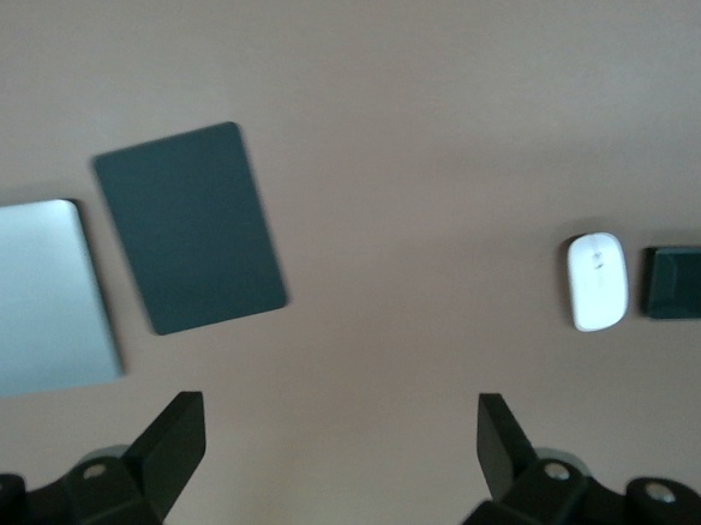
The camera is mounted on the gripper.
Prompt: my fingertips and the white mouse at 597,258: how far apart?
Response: I estimate 42 centimetres.

